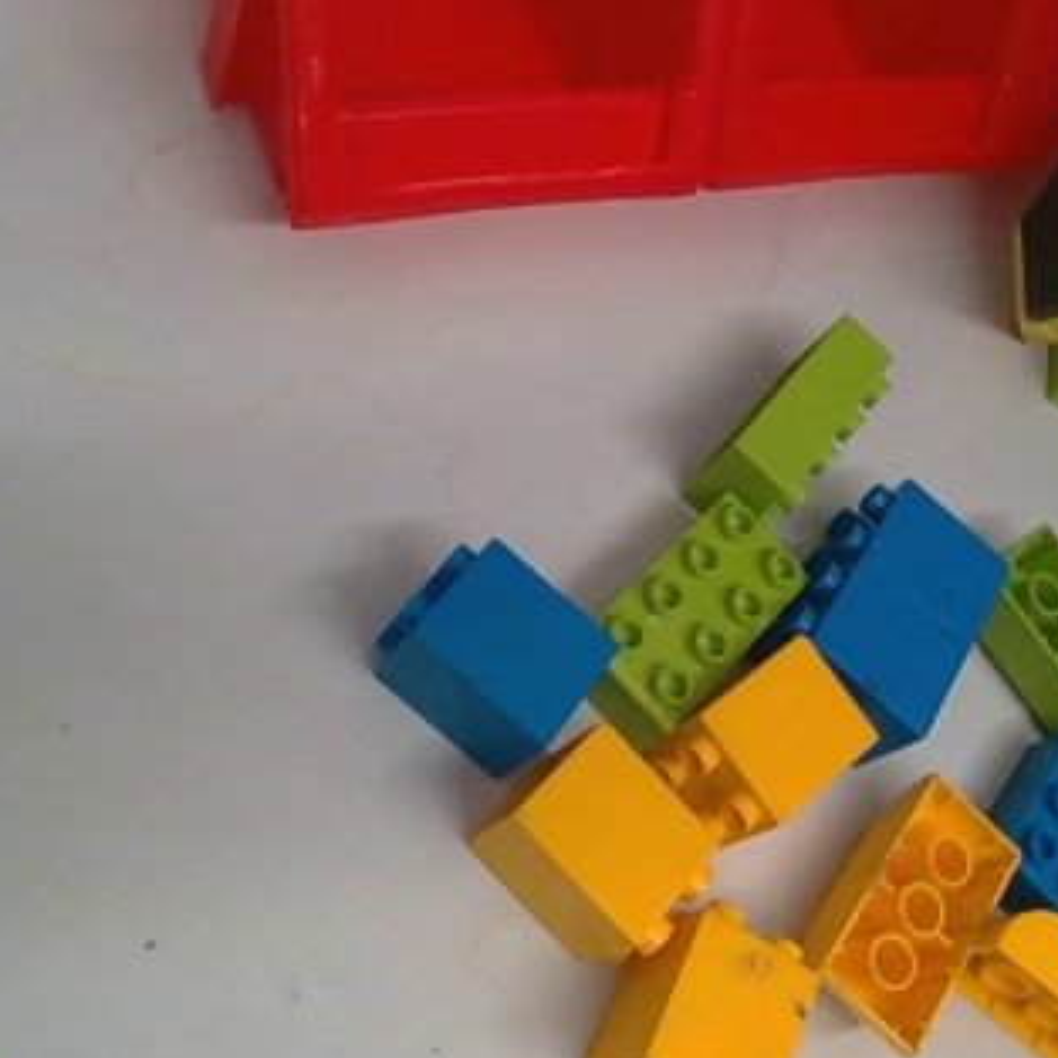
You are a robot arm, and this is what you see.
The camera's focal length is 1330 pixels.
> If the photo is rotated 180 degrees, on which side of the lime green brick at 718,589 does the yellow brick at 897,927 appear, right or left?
Left
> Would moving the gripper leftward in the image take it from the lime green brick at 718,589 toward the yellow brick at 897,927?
No
